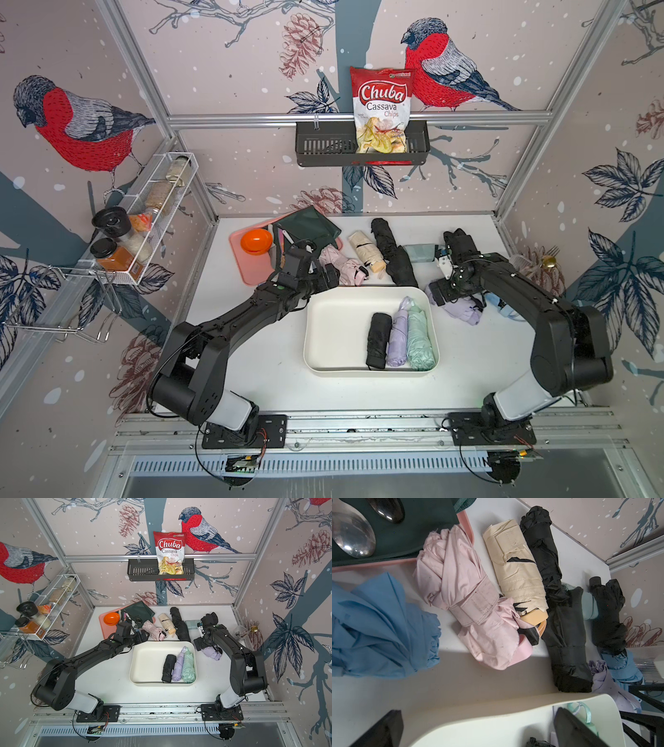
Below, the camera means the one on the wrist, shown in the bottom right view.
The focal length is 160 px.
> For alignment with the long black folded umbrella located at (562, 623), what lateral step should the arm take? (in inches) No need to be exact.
6 inches to the right.
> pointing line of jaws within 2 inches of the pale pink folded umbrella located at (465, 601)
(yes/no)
Yes.
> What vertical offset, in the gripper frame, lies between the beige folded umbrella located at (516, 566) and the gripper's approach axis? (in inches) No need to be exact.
2 inches up.
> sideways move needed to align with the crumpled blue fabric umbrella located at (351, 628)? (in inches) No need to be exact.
4 inches to the left.
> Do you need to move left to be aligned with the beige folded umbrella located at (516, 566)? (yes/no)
No.
